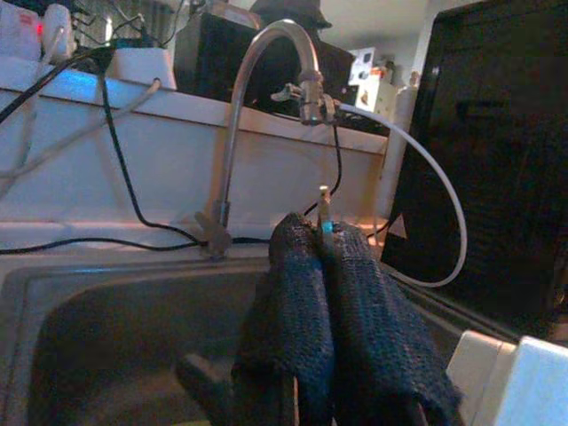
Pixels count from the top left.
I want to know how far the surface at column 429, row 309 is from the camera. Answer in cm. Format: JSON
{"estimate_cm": 52.9}
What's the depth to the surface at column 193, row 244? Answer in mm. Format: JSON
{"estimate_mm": 572}
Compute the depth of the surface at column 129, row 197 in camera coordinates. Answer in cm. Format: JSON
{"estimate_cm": 52.5}
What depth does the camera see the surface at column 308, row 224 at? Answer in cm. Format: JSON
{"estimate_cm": 9.2}
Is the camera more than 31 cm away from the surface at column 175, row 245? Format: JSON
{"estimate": true}
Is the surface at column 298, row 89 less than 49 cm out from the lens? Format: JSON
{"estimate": true}
